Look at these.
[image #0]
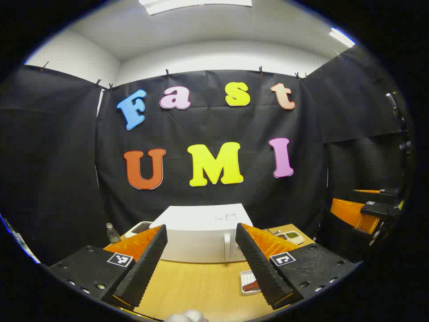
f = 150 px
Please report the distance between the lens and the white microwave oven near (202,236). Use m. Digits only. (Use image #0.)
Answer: 0.436
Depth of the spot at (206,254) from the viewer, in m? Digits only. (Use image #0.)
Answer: 0.446
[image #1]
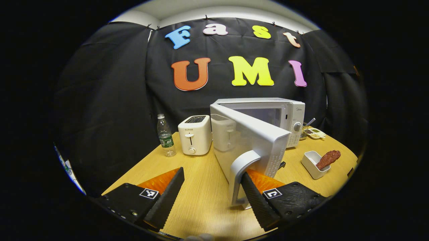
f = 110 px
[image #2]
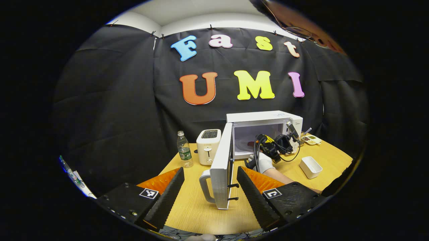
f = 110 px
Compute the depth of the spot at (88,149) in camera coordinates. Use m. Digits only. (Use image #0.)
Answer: 0.686
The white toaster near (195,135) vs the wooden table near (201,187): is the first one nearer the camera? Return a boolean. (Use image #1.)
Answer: False
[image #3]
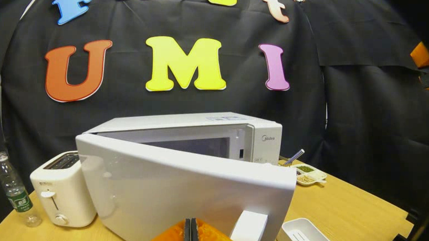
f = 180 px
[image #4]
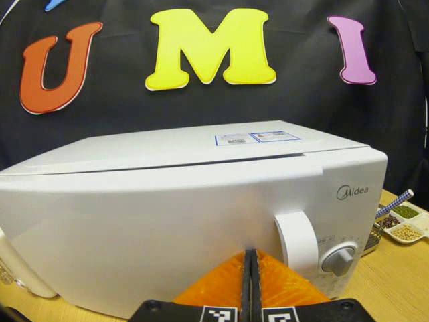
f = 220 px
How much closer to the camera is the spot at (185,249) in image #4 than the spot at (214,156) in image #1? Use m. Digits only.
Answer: 0.296
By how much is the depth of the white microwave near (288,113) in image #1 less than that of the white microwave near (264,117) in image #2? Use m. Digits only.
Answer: 0.112
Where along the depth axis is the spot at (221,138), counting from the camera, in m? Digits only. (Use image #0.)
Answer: 0.906
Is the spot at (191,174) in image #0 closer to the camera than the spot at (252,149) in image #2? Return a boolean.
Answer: False
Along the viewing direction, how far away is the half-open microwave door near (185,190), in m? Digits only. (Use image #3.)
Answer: 0.140
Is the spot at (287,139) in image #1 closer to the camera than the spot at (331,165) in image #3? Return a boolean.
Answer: True
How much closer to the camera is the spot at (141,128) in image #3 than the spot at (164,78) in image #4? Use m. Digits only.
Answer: 0.215
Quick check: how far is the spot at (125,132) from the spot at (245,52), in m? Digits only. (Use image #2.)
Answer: 1.207
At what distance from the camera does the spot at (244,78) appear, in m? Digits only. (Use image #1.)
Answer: 0.722
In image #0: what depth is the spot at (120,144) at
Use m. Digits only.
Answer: 0.820
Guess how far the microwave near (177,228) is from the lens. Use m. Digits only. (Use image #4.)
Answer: 0.132
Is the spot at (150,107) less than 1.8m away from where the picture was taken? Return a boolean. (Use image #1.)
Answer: True
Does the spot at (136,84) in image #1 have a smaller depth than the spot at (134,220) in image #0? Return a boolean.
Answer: True
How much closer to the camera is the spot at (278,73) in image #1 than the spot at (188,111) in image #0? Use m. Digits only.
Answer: 0.211
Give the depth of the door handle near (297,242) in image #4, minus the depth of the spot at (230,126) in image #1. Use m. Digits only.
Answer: -0.094
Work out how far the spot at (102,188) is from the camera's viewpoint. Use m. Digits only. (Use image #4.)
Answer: 0.124
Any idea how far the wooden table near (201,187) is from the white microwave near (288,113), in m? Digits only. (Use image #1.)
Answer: 0.449
